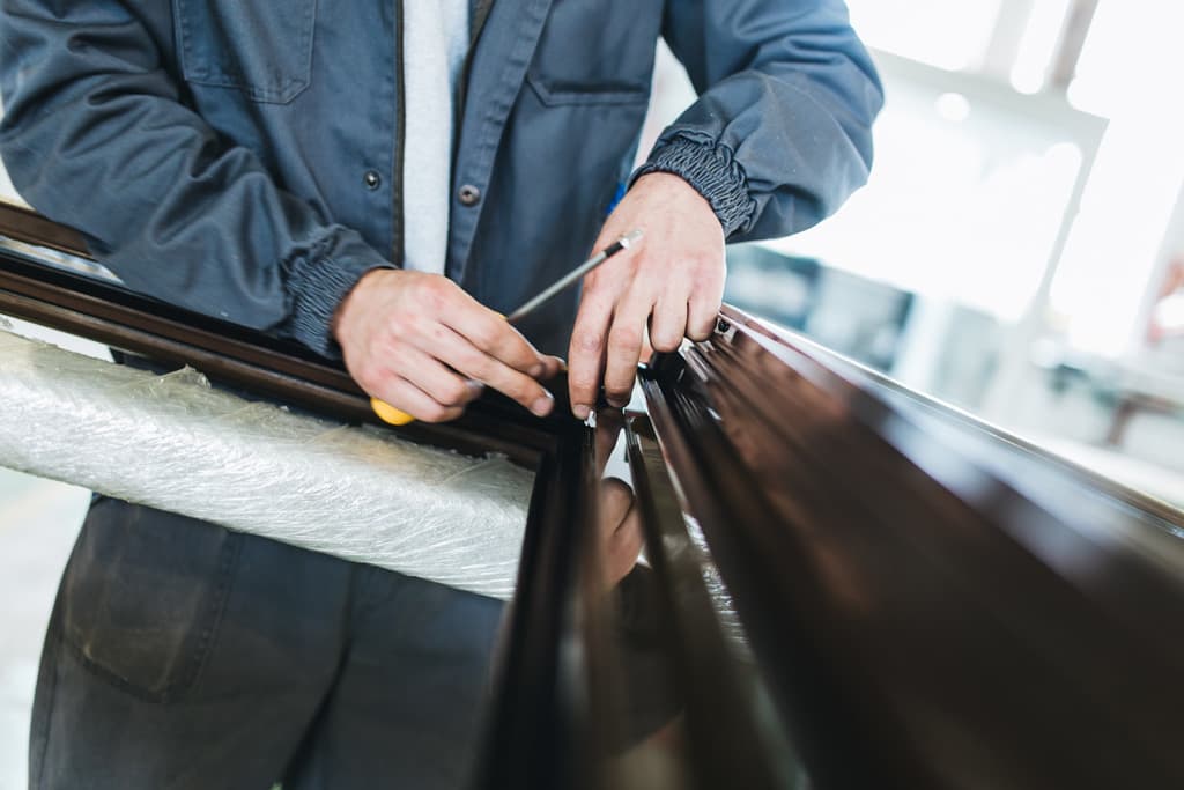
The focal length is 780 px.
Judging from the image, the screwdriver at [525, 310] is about 19.9 cm long.
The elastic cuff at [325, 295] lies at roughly 49.0 cm from the camera.
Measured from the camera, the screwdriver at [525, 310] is 48.3 cm away.
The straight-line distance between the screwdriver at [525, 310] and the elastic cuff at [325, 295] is 12.8 cm.
